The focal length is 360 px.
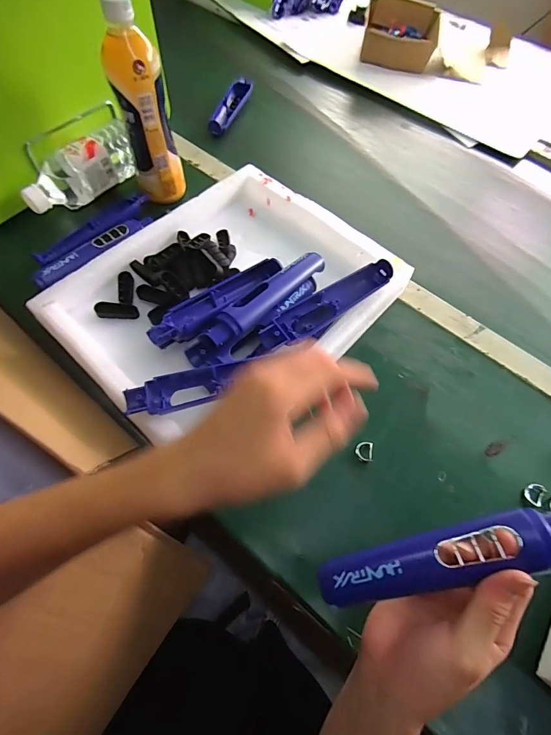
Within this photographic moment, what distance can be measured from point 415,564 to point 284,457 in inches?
4.68

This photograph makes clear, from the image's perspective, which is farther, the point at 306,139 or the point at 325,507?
the point at 306,139

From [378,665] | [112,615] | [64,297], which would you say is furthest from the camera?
[64,297]

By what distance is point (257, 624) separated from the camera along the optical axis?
46.8 cm

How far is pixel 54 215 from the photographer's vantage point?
520 millimetres

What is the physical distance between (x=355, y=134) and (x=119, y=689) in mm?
845

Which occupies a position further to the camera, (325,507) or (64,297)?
(64,297)

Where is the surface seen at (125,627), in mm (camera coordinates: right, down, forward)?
(-148, 258, 352)

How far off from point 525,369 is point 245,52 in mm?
844

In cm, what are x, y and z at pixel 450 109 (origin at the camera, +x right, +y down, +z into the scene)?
(34.0, -49.7, 71.0)

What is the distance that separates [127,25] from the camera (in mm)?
391

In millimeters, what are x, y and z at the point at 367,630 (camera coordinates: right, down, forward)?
(68, 194, 261)

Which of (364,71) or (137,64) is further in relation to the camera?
(364,71)

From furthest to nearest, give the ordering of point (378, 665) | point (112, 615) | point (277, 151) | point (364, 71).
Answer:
point (364, 71) > point (277, 151) > point (112, 615) > point (378, 665)

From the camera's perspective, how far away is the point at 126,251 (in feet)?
1.445

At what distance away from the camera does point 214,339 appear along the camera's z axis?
358 millimetres

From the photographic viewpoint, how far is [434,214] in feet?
1.883

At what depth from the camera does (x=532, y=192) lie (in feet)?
1.971

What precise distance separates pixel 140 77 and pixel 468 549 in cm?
55.1

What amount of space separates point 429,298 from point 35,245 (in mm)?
552

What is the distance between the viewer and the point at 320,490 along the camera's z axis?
0.373 m

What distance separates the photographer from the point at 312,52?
789 mm

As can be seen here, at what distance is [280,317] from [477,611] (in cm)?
29.0
